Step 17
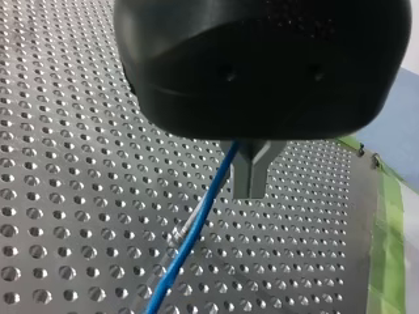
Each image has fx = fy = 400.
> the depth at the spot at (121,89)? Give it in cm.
41.3 cm.
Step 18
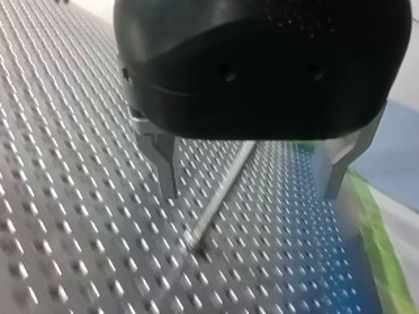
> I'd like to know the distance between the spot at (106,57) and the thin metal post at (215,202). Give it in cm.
33.6 cm.
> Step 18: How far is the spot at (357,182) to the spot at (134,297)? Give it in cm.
51.1 cm.
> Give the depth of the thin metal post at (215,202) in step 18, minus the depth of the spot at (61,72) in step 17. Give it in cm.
-13.1 cm.
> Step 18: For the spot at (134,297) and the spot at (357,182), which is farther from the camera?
The spot at (357,182).
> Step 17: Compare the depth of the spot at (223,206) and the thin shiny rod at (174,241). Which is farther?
The spot at (223,206).
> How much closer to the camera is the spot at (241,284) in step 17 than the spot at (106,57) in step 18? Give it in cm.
23.9 cm.
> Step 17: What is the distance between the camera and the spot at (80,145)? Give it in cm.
31.1 cm.
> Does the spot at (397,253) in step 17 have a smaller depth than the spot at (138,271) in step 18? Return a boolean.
False
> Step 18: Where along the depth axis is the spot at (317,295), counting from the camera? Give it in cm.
28.0 cm.
